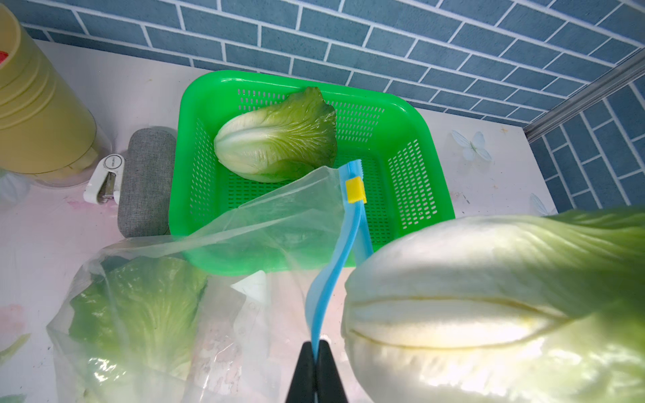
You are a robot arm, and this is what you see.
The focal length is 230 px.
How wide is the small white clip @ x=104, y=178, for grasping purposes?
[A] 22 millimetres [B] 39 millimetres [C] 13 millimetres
[B] 39 millimetres
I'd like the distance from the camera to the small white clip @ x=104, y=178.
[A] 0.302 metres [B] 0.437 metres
[A] 0.302 metres
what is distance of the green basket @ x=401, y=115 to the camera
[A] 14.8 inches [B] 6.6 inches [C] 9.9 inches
[A] 14.8 inches
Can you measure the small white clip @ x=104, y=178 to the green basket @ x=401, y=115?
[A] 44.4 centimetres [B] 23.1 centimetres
[A] 44.4 centimetres
